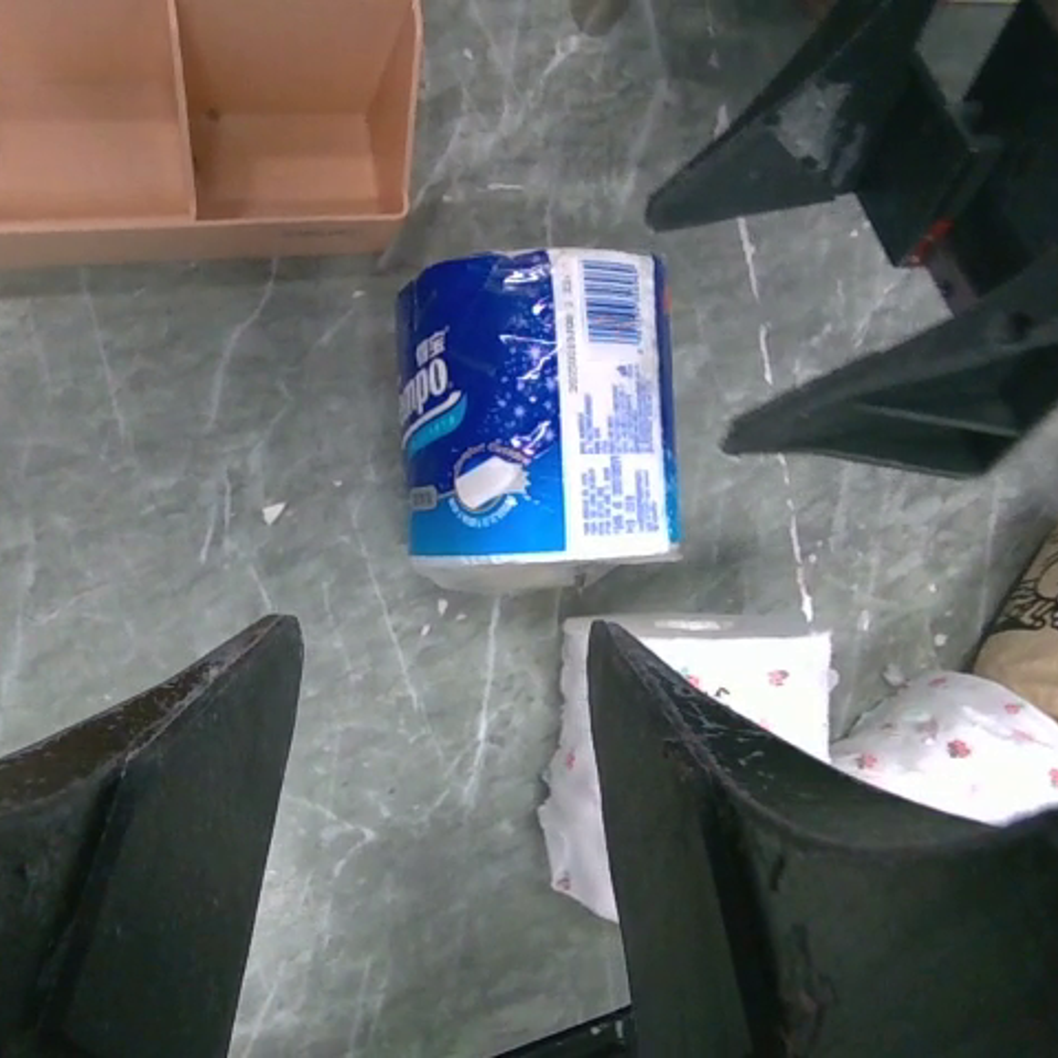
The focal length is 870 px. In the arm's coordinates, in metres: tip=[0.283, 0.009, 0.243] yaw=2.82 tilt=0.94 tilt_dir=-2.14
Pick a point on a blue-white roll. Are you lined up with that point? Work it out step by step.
Blue-white roll: at (534, 351)
Spot straight below the gripper: (316, 596)
Error right in the picture ≈ 0.060 m
Error up in the picture ≈ 0.085 m
Picture right, in the arm's axes = (cos(yaw), sin(yaw)) = (cos(2.82), sin(2.82)) = (-0.949, 0.316)
Picture up, in the arm's axes = (-sin(yaw), cos(yaw)) = (-0.316, -0.949)
Move = error right × picture right + error up × picture up = 0.060 × (-0.949, 0.316) + 0.085 × (-0.316, -0.949) = (-0.084, -0.062) m
Target = tip + move = (0.283, 0.009) + (-0.084, -0.062) = (0.199, -0.053) m
Distance to move = √((-0.084)² + (-0.062)²) = 0.104 m
Lined up (within 0.02 m)? 0.104 ≥ 0.02, so no
